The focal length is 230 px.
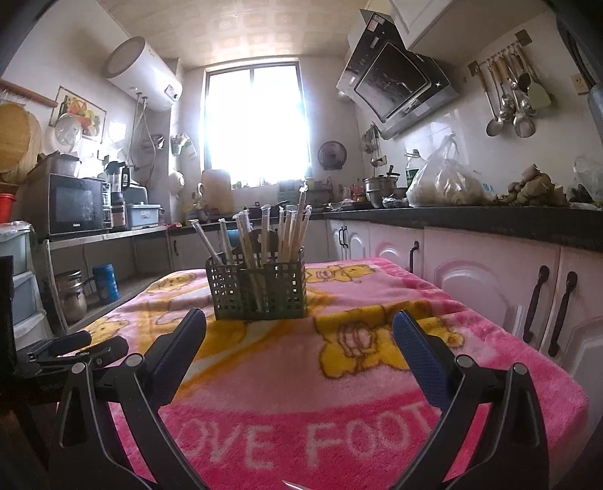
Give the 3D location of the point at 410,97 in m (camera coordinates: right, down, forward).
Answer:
(0.645, -0.879, 1.030)

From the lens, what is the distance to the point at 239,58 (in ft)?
6.41

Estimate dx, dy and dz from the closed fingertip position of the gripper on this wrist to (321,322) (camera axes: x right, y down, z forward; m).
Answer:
(0.033, 0.081, 0.226)

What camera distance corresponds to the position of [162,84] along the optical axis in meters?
1.34

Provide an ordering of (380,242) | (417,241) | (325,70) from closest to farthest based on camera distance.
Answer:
(417,241) → (380,242) → (325,70)

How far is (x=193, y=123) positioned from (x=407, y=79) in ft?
6.93

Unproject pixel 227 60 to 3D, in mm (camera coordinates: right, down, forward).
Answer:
(-849, -2195, 1936)

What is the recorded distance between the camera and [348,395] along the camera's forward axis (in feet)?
0.65

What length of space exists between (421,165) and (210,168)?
6.587 ft

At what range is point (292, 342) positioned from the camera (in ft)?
1.04

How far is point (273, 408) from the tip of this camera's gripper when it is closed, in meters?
0.14

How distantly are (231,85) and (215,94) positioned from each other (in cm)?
21.8

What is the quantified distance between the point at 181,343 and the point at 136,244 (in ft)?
6.61

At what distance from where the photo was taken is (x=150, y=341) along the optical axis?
12.43 inches

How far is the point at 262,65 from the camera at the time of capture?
213.1 centimetres

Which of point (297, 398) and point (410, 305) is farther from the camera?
point (410, 305)

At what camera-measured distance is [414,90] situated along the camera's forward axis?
95.2 centimetres

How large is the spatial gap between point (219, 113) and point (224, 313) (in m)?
2.52

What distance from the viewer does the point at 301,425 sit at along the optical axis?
6.45 inches

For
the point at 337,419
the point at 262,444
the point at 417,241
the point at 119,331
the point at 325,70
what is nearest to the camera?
the point at 262,444

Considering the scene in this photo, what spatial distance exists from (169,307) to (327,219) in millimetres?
1390

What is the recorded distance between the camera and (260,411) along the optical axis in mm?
185

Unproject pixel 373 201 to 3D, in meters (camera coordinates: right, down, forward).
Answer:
(0.367, -0.232, 1.104)

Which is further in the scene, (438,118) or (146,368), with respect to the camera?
(438,118)

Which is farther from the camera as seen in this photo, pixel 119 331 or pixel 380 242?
pixel 380 242

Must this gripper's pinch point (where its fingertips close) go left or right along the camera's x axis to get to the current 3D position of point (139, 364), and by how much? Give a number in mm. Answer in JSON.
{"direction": "left", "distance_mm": 57}

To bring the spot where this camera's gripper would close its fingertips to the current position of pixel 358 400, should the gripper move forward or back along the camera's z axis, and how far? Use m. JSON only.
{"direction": "forward", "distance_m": 0.059}
